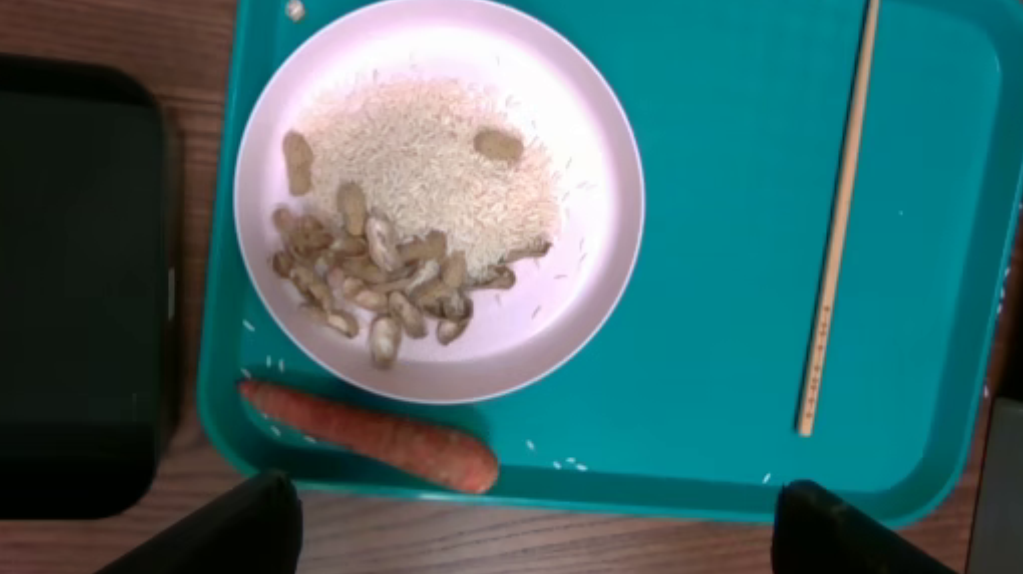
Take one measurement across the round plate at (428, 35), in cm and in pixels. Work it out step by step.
True size ≈ 18.6 cm
Edges: (235, 198), (642, 198)
Apparent size = 642 - 235 = 407 px
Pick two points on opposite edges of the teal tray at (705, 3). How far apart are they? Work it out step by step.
True size ≈ 41.0 cm
Edges: (221, 174), (1008, 246)
Apparent size = sqrt((1008 - 221)^2 + (246 - 174)^2) = 790 px
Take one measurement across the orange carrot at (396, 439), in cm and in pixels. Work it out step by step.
True size ≈ 12.6 cm
Edges: (240, 388), (497, 473)
Apparent size = sqrt((497 - 240)^2 + (473 - 388)^2) = 271 px
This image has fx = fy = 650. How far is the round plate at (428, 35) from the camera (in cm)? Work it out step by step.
Distance from the camera = focal length * true size / apparent size = 650 * 18.6 / 407 = 29.7 cm
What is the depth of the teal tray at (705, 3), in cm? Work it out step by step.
Distance from the camera = focal length * true size / apparent size = 650 * 41.0 / 790 = 33.7 cm
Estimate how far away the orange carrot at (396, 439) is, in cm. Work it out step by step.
Distance from the camera = focal length * true size / apparent size = 650 * 12.6 / 271 = 30.2 cm
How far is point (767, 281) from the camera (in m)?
0.352
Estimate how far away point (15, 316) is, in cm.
29.0
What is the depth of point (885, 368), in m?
0.371
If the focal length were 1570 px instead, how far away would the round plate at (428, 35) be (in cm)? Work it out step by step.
Distance from the camera = focal length * true size / apparent size = 1570 * 18.6 / 407 = 71.7 cm
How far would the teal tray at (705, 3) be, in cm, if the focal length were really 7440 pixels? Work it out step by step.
Distance from the camera = focal length * true size / apparent size = 7440 * 41.0 / 790 = 386.1 cm
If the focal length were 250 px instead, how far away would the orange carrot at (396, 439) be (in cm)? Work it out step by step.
Distance from the camera = focal length * true size / apparent size = 250 * 12.6 / 271 = 11.6 cm
